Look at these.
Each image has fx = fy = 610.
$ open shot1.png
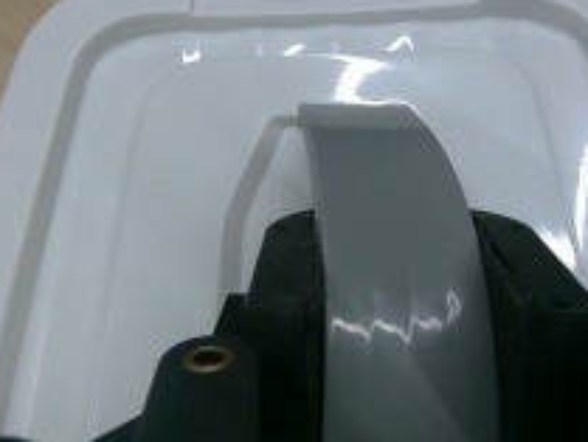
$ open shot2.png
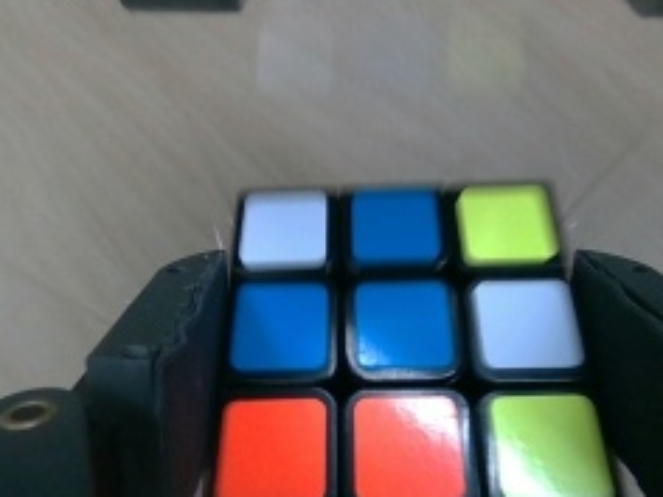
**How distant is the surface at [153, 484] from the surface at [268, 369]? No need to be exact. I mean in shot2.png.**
1 inch.

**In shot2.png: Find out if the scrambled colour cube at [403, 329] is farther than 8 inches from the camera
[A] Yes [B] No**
B

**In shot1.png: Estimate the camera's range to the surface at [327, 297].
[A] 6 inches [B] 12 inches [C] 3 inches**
C

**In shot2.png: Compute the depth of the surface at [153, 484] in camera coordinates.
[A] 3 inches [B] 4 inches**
A

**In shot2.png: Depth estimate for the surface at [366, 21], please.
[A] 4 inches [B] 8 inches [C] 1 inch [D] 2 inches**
B

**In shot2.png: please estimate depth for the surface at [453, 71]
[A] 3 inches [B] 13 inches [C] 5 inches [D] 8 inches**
D

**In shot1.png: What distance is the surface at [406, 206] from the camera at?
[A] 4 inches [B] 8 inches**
A

